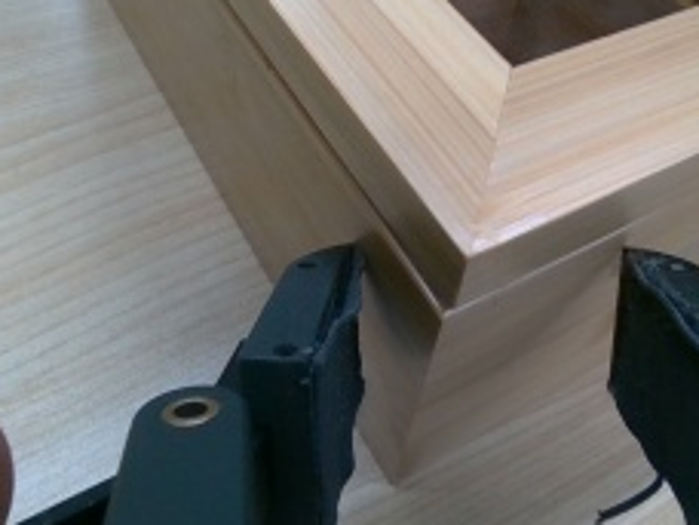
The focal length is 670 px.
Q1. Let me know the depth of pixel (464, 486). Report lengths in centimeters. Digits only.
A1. 14.6

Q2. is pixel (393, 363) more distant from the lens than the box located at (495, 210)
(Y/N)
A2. Y.

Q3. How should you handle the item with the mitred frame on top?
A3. Grip it gently to avoid scratching the finish.

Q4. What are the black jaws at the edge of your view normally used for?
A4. Gripping and holding objects.

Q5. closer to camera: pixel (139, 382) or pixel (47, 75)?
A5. pixel (139, 382)

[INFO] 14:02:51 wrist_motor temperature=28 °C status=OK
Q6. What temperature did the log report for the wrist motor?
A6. 28 °C

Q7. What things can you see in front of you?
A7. I can see a light wooden box with a framed top on a wood-grain surface, with black gripper fingers in front of it.

